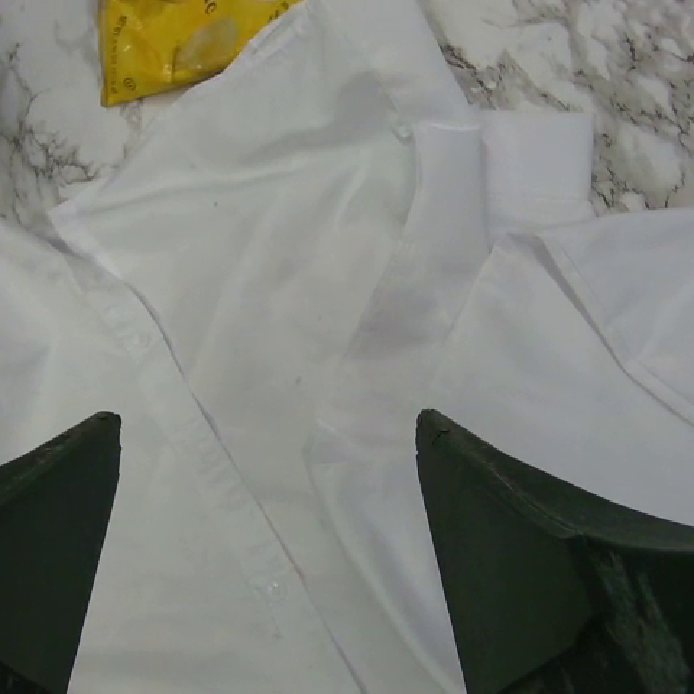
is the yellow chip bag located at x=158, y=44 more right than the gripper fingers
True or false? False
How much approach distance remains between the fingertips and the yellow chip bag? Around 33.3 centimetres
